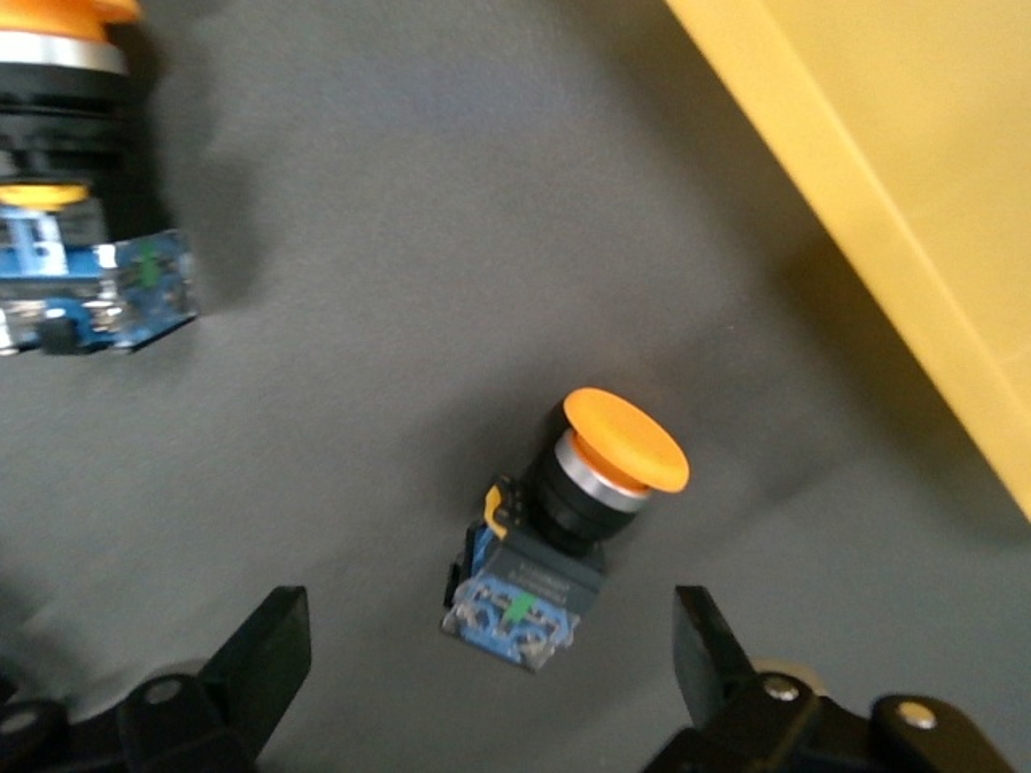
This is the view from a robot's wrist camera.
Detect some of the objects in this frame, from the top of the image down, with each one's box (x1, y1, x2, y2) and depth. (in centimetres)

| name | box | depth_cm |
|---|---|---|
| yellow plastic bin | [669, 0, 1031, 520] | 16.1 |
| orange push button switch | [564, 388, 689, 493] | 16.4 |

